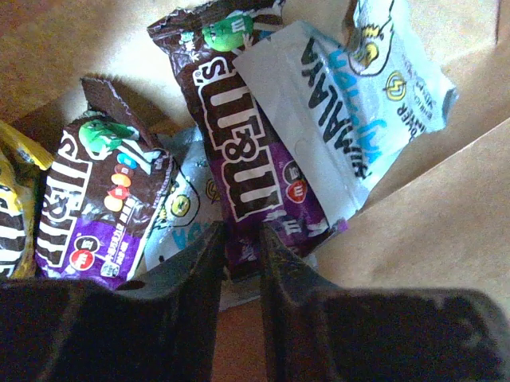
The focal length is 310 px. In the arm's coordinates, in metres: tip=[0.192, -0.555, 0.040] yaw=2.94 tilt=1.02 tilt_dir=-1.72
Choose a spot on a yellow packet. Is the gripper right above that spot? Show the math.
Yellow packet: at (21, 155)
Going straight down, the gripper lands at: (256, 232)
Error right in the image: about -0.092 m
Error up in the image: about 0.029 m
Image right, in the arm's axes = (cos(yaw), sin(yaw)) = (cos(2.94), sin(2.94)) = (-0.980, 0.200)
Image up, in the arm's axes = (-sin(yaw), cos(yaw)) = (-0.200, -0.980)
Move = error right * image right + error up * image up = -0.092 * (-0.980, 0.200) + 0.029 * (-0.200, -0.980) = (0.084, -0.047) m
New position = tip + move = (0.192, -0.555) + (0.084, -0.047) = (0.276, -0.602) m
Length of the move = sqrt(0.084^2 + (-0.047)^2) = 0.096 m
Lined up (within 0.02 m)? 0.096 >= 0.02, so no
